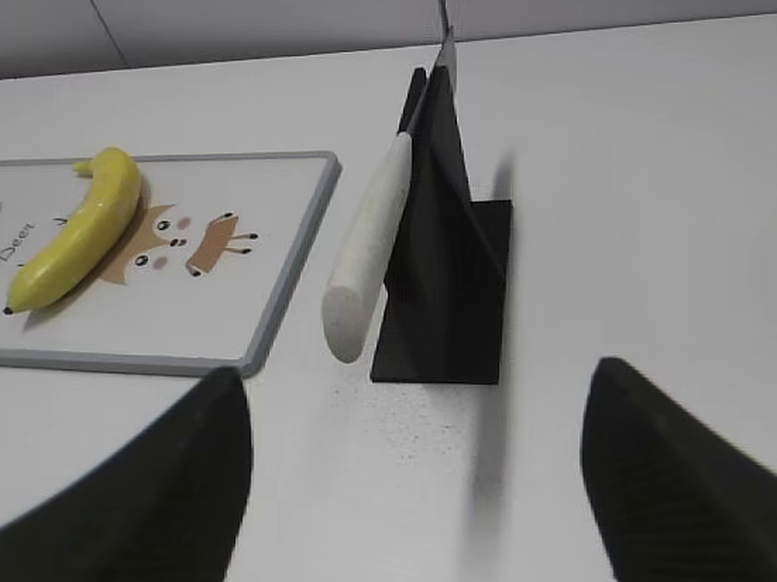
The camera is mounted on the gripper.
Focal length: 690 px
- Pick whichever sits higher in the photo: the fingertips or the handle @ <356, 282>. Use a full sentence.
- The handle @ <356, 282> is higher in the photo.
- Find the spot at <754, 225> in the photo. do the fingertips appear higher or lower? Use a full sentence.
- In the photo, the fingertips appear lower than the spot at <754, 225>.
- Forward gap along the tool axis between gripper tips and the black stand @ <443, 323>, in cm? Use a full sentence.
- The remaining forward travel before the fingers are even with the black stand @ <443, 323> is 25.2 cm.
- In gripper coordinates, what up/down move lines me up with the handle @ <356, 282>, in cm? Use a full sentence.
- The up/down offset of the handle @ <356, 282> from the tool axis, in the gripper's own frame, is 4.3 cm down.
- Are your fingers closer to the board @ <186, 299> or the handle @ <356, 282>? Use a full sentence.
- Comparing the board with the handle @ <356, 282>, the fingertips are nearer to the handle.
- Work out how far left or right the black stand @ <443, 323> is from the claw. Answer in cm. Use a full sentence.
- The sideways correction needed to align the end effector with the black stand @ <443, 323> is 1.8 cm right.
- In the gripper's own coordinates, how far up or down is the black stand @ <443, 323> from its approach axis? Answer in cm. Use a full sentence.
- The TCP, moving up or down in the gripper frame to center on the black stand @ <443, 323>, needs to go 12.1 cm down.
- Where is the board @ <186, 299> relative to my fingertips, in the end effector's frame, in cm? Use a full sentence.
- The TCP reaches the board @ <186, 299> after a tool-frame translation of 16.0 cm left, 15.1 cm down and 34.7 cm forward.
